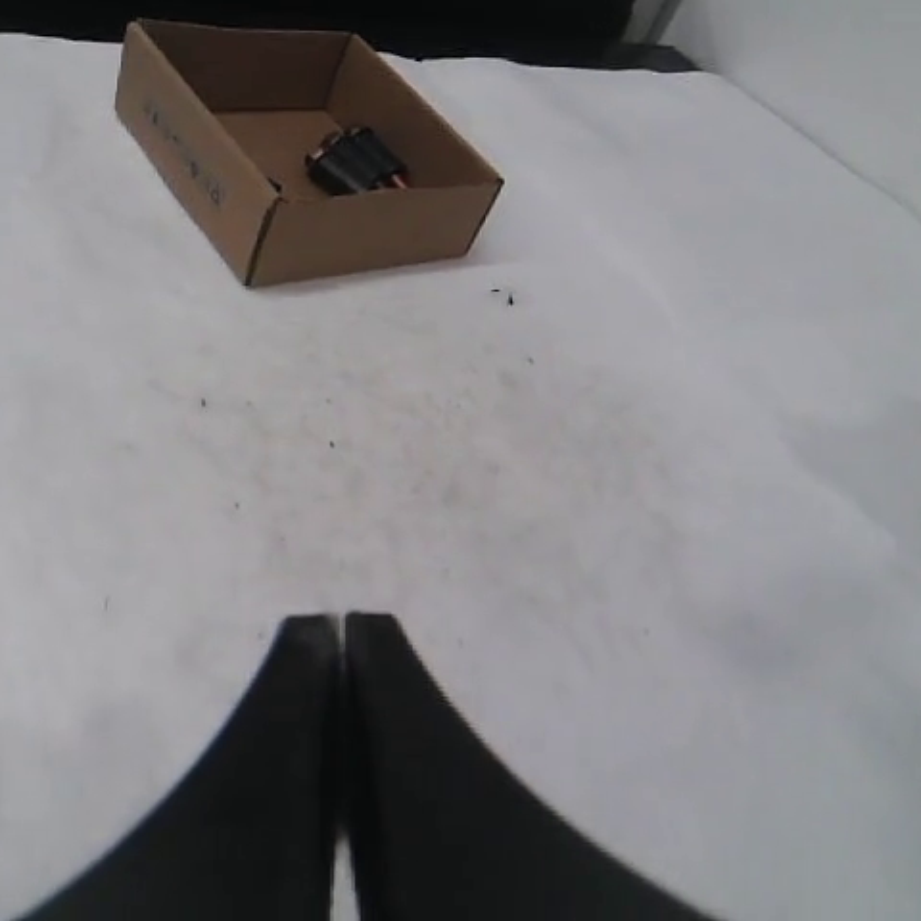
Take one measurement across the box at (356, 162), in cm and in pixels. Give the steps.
True span ≈ 18.3 cm
Endpoints: (142, 148), (494, 172)
Span in the image = √((494 - 142)² + (172 - 148)²) = 353 px
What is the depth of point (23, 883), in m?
0.24
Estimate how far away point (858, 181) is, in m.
0.80
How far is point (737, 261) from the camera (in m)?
0.62
